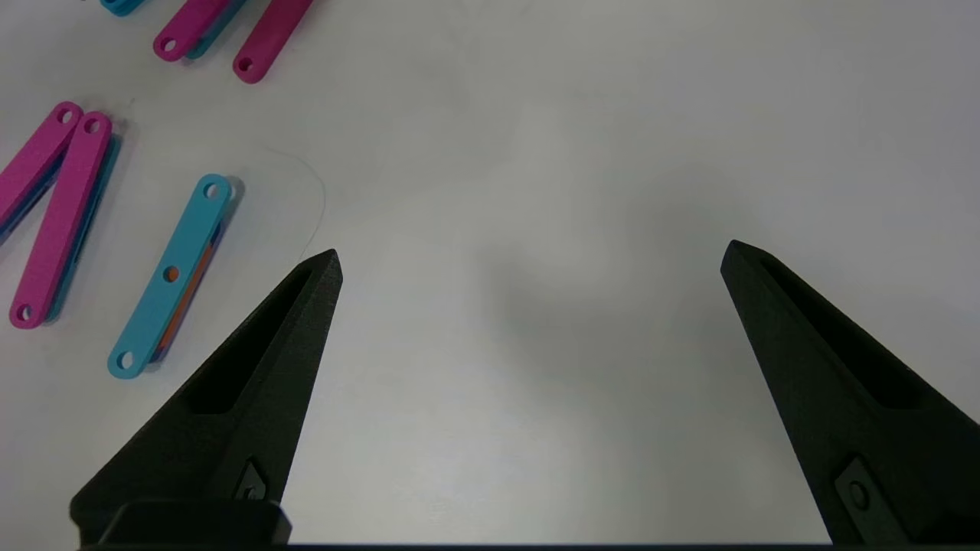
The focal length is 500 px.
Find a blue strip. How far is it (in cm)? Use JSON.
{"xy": [205, 209], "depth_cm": 27.1}
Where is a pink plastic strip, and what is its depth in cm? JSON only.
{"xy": [89, 138], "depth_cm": 28.6}
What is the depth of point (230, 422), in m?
0.073
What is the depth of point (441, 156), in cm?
27.6
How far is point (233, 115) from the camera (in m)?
0.294
